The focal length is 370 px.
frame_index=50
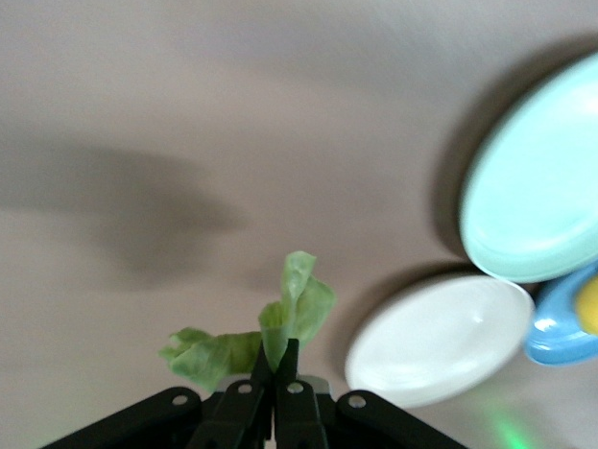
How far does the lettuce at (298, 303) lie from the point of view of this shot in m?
0.146 meters
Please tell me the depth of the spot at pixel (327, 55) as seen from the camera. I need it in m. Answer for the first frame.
0.216 meters
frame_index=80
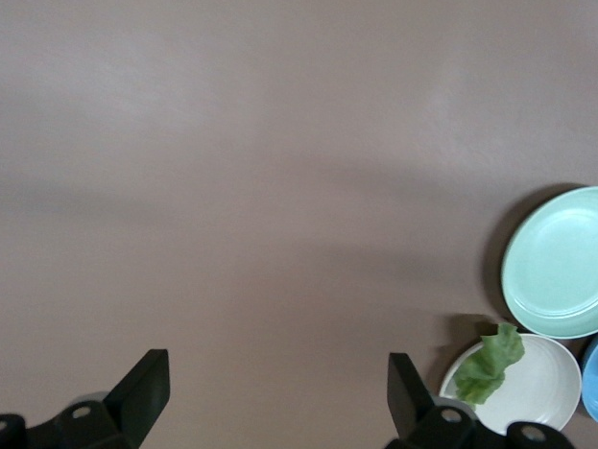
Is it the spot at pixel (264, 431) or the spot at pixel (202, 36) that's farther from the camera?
The spot at pixel (264, 431)
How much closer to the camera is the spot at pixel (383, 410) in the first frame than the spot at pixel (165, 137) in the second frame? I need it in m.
0.301 meters
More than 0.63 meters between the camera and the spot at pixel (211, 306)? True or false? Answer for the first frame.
False
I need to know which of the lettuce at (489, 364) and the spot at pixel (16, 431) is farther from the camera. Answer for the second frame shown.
The lettuce at (489, 364)
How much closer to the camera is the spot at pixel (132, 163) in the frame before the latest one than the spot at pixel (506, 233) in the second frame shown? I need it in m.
0.227 meters
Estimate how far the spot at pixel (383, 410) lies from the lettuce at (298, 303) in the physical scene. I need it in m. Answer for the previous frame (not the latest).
0.053 meters
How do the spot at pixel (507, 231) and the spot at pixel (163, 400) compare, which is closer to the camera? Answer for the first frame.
The spot at pixel (163, 400)
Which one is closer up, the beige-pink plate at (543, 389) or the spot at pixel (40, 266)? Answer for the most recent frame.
The spot at pixel (40, 266)
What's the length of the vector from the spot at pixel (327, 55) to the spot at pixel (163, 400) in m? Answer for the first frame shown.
0.193 meters
